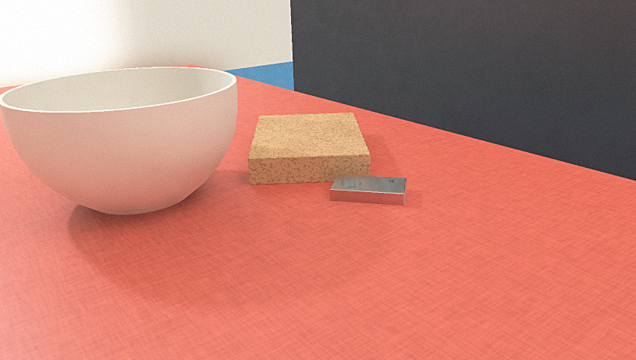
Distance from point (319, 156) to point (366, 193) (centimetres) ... 6.7 cm
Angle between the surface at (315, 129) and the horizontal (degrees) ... 0 deg
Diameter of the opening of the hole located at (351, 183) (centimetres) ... 1.9 cm
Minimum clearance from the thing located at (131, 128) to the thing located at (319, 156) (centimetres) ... 2.2 cm
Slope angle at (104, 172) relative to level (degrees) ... 69 deg
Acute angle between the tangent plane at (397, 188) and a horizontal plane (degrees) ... 0 deg
